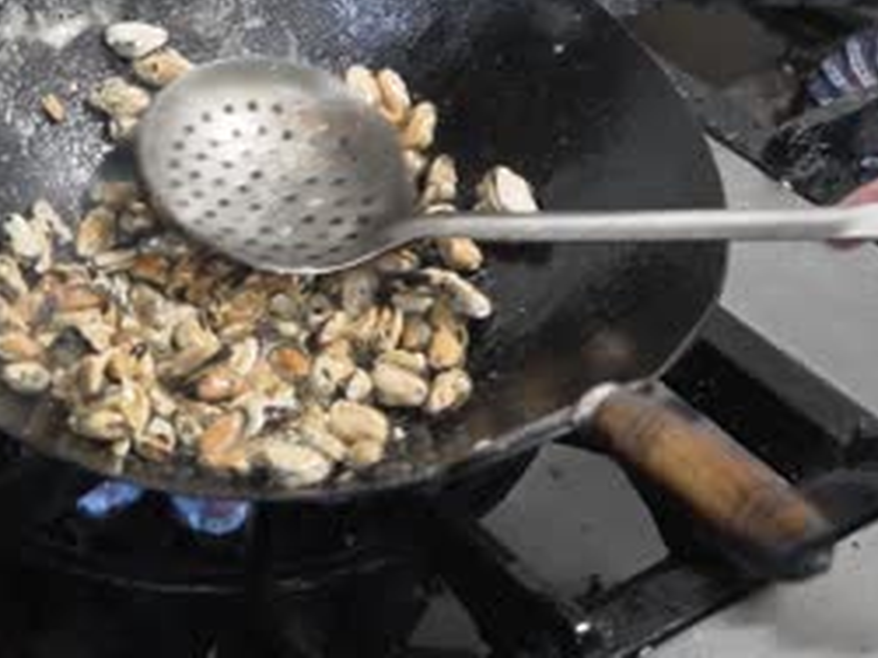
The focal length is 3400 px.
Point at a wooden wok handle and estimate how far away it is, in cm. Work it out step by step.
Location: (711, 481)
Endpoints: (589, 393), (830, 561)
Span in the image = sqrt((830 - 589)^2 + (561 - 393)^2) = 294 px
Real span ≈ 9.9 cm
Depth = focal length * real span / span in the image = 3400 * 9.9 / 294 = 114.5 cm
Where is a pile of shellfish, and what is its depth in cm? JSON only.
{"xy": [236, 323], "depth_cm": 126.5}
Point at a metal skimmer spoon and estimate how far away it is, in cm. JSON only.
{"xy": [362, 194], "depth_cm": 131.7}
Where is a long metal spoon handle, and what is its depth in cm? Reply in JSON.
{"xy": [690, 225], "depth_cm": 121.0}
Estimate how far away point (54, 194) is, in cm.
133.3
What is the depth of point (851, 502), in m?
1.252
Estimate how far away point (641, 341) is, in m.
1.239
